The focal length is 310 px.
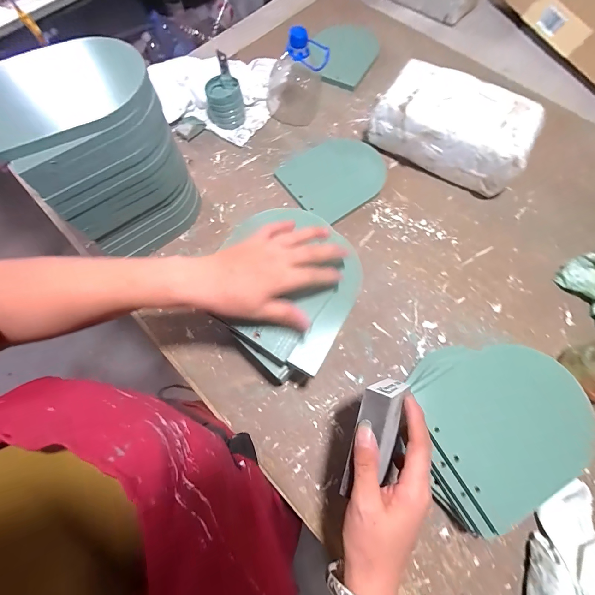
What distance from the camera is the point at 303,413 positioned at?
1.368 ft

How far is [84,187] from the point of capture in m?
0.36

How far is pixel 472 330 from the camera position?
453 mm

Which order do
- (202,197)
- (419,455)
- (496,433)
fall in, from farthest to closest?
1. (202,197)
2. (496,433)
3. (419,455)

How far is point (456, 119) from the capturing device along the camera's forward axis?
46.3cm

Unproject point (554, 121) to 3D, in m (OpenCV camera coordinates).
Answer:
(0.463, -0.316, 0.555)

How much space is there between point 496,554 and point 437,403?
19.1 centimetres

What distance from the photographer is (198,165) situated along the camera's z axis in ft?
1.91

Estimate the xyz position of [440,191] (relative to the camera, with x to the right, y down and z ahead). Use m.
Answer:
(0.250, -0.186, 0.539)

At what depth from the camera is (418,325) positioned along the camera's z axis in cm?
45.5

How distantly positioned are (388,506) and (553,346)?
0.37 m

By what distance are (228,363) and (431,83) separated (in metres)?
0.54

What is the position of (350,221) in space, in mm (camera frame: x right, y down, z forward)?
(89, -128, 521)

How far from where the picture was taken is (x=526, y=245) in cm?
50.0

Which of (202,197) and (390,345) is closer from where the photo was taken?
(390,345)

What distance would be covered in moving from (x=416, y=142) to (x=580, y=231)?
30.9cm

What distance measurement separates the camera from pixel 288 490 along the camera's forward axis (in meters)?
0.38

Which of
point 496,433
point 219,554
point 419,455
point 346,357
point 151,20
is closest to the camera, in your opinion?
point 219,554

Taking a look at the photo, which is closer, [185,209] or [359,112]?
[185,209]

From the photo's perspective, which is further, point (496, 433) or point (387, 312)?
point (387, 312)

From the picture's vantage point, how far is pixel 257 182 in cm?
56.2

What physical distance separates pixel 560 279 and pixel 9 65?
2.567 feet

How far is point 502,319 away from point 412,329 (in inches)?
5.39
